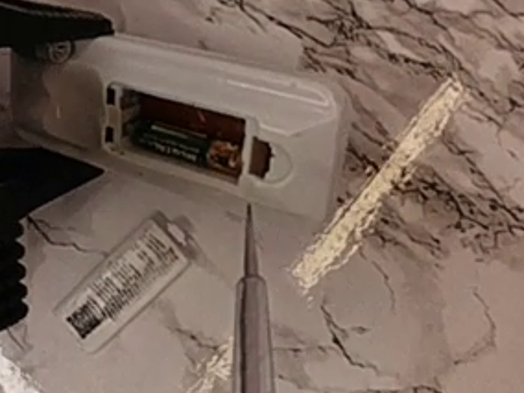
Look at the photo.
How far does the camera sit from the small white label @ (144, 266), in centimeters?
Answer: Around 23.9 centimeters.
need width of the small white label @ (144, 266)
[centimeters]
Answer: 2.4 centimeters
